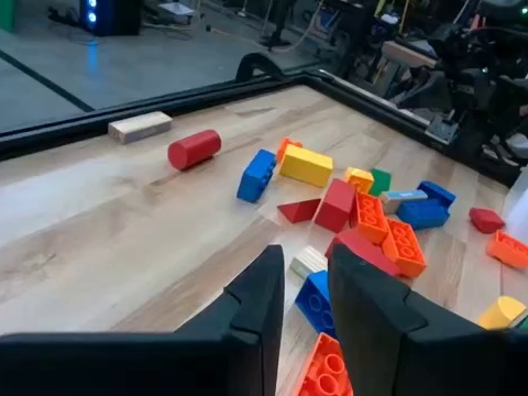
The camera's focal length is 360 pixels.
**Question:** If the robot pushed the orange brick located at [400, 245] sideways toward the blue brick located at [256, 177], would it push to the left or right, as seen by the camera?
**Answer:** left

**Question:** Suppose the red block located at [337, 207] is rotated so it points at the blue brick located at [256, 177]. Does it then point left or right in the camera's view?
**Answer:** left

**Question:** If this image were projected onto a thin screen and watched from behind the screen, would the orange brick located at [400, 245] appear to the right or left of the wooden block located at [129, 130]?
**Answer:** left

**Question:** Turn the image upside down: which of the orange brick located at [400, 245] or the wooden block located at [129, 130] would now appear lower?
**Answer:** the wooden block

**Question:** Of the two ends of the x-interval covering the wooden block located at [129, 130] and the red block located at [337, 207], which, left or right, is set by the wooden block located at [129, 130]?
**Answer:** left

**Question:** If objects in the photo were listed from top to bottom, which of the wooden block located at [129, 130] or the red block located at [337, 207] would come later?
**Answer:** the red block

